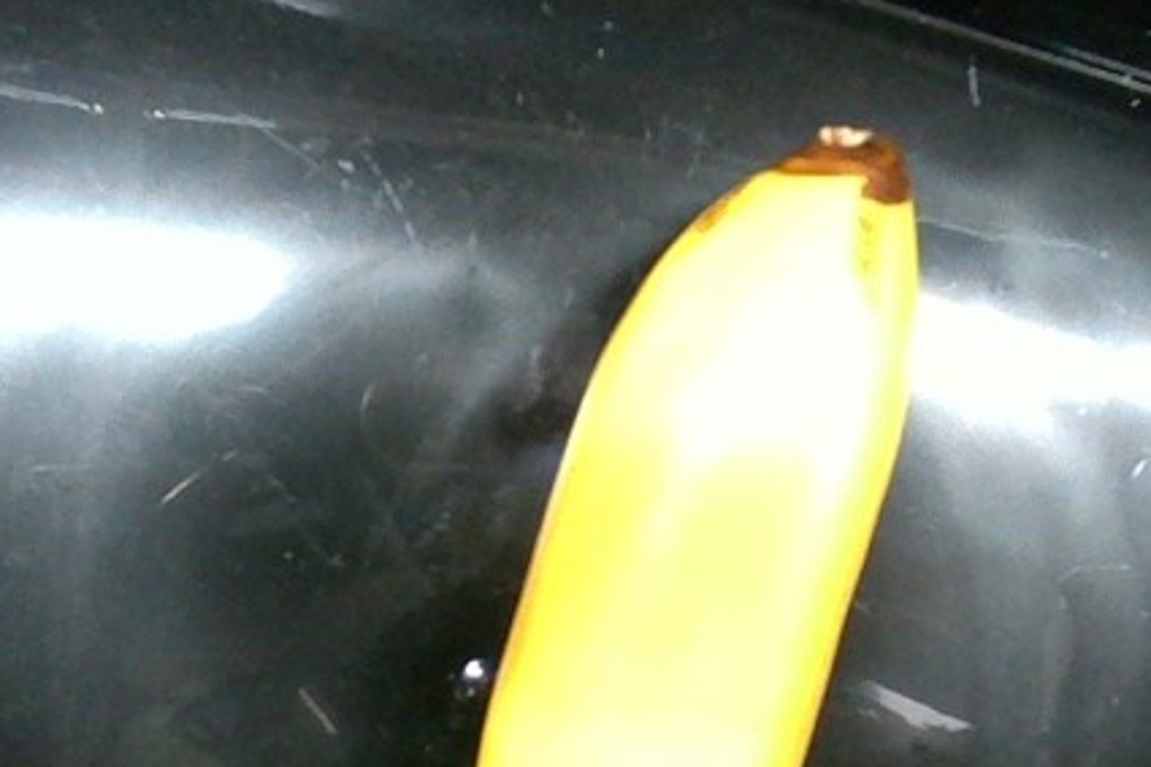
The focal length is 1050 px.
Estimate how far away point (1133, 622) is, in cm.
15.8
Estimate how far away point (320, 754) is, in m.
0.154
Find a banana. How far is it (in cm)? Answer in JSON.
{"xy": [732, 451], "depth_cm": 10.9}
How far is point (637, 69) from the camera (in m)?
0.146
